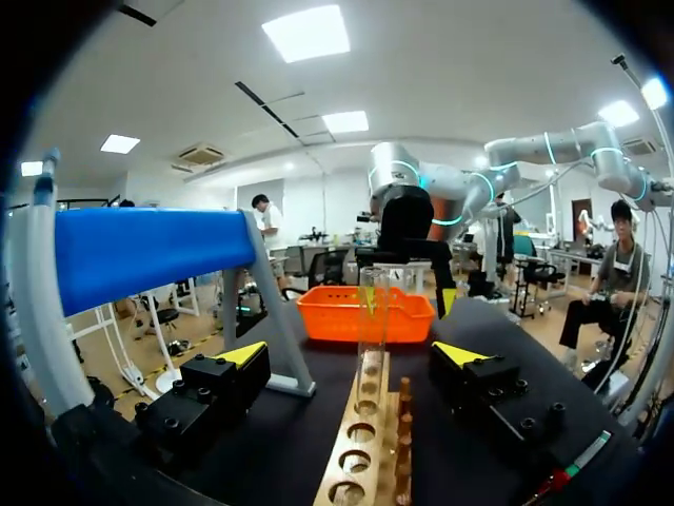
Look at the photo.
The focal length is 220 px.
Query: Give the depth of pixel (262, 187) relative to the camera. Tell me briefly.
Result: Seen from the camera, pixel (262, 187) lies at a depth of 532.1 cm.
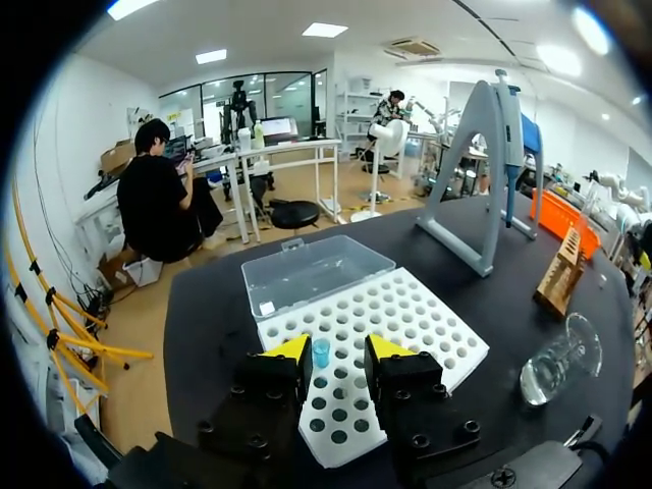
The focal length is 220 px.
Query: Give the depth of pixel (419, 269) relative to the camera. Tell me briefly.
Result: Seen from the camera, pixel (419, 269) lies at a depth of 28.2 cm.
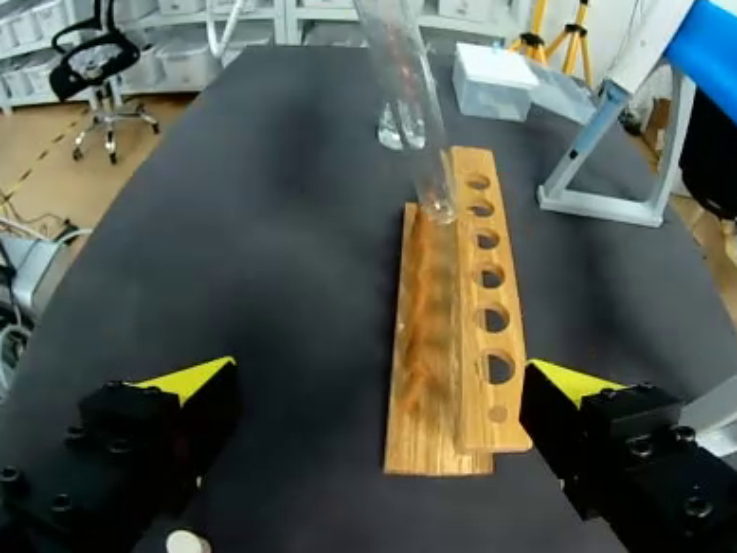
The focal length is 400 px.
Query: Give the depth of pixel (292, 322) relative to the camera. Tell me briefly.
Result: Seen from the camera, pixel (292, 322) lies at a depth of 30.5 cm.
